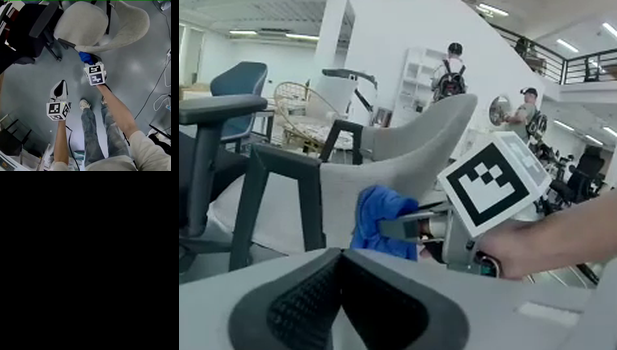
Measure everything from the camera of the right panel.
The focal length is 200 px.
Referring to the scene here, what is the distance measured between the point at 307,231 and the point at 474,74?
13.135 ft

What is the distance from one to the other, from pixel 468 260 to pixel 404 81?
3.499 m

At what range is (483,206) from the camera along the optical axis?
0.166m

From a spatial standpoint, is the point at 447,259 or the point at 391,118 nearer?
the point at 447,259

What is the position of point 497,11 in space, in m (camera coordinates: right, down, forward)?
(4.204, -5.897, 6.041)

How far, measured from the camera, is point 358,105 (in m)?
2.343

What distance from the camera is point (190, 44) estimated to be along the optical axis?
283.4cm

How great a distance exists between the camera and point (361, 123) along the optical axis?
2449 mm

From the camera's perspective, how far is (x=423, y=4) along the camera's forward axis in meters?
2.969

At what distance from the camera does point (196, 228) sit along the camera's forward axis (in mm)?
264

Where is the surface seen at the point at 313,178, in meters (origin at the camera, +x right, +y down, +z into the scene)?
(-0.109, 0.007, 0.242)

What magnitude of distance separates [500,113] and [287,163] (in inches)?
166.23

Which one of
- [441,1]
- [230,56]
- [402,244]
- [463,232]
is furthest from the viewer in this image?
[230,56]

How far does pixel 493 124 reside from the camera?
12.172 ft

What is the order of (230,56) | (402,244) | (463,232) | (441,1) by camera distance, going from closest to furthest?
(463,232)
(402,244)
(441,1)
(230,56)

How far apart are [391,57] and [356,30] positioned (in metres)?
0.861

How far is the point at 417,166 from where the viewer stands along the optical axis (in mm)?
302

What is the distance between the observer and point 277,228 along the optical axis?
330 millimetres

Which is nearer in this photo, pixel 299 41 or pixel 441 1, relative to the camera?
pixel 441 1

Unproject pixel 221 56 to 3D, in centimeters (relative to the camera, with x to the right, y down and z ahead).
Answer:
(-496.4, -353.0, 359.5)

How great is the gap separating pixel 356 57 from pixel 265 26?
10.540 ft

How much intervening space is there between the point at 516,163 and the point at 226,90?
126.1 centimetres

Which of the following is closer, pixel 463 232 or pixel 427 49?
pixel 463 232
